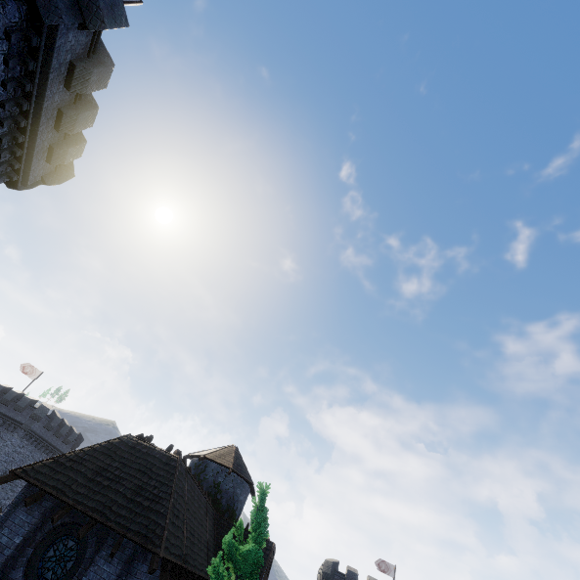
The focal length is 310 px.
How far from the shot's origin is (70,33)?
1091 centimetres

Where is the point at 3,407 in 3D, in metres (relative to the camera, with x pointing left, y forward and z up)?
(38.19, 41.61, -15.58)

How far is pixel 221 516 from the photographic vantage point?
2224cm

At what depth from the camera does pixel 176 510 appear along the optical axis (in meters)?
13.2

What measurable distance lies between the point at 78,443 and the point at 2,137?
50.7 m

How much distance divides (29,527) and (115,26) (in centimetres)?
1861

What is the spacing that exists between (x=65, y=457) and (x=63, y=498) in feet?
7.27

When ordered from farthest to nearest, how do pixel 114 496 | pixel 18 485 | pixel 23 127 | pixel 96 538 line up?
pixel 18 485 → pixel 23 127 → pixel 114 496 → pixel 96 538

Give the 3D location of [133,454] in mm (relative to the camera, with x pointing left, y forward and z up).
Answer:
(7226, 14430, -7542)

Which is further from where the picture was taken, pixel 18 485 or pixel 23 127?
pixel 18 485

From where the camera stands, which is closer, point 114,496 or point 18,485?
point 114,496

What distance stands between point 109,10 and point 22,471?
17.8 m

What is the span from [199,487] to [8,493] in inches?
1618

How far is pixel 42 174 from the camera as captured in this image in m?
17.0

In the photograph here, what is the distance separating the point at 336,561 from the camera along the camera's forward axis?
39.3 meters

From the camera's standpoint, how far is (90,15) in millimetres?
10700

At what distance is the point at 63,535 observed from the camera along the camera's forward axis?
11598mm

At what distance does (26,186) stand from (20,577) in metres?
17.1

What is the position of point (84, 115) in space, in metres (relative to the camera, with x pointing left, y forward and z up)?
(9.64, 14.50, 8.14)

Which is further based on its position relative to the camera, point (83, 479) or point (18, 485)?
point (18, 485)

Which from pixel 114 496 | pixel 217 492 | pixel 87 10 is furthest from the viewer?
pixel 217 492

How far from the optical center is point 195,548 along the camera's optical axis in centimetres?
1540

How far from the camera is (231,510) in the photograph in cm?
2317
